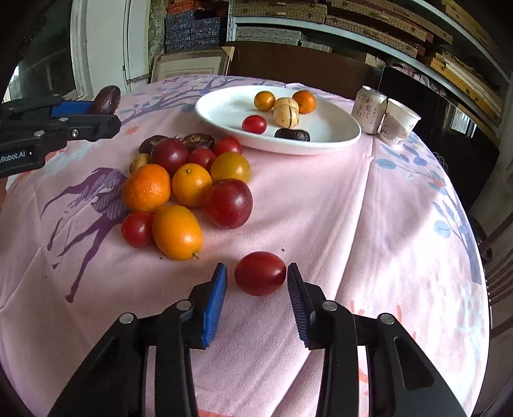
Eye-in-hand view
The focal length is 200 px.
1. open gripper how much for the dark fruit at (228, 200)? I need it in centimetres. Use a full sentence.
The breadth of the dark fruit at (228, 200) is about 3.6 centimetres.
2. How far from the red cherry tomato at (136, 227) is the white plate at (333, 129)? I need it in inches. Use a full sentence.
The white plate at (333, 129) and the red cherry tomato at (136, 227) are 12.1 inches apart.
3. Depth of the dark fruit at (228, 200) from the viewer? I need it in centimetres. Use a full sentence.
Measured from the camera, the dark fruit at (228, 200) is 13.6 centimetres away.
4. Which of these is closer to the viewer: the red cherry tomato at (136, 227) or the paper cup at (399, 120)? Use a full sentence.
Of the paper cup at (399, 120) and the red cherry tomato at (136, 227), the one nearer the lens is the red cherry tomato.
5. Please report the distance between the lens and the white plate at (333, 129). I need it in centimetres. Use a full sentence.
The white plate at (333, 129) appears at a camera distance of 28.3 centimetres.
